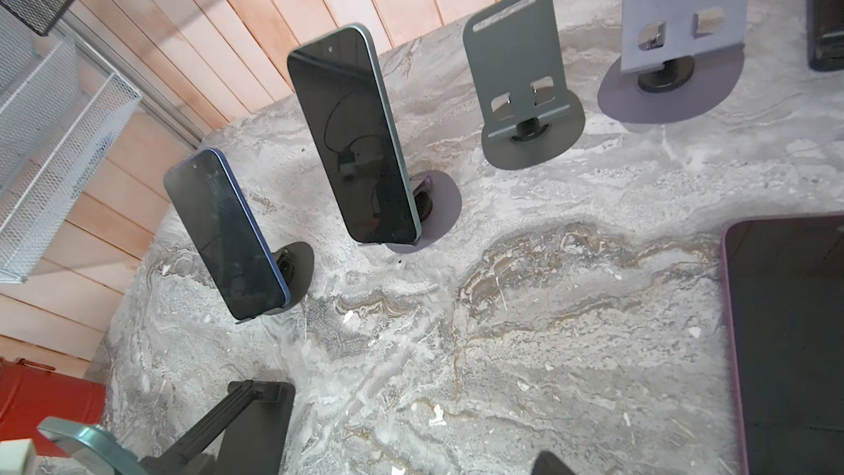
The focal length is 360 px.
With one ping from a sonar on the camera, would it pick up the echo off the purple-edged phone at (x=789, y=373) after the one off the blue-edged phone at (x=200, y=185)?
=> no
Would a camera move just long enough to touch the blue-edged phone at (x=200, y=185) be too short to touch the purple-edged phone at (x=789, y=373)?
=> no
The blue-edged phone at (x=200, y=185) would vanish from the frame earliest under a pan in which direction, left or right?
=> right
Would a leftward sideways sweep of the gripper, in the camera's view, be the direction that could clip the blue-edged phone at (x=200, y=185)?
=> yes
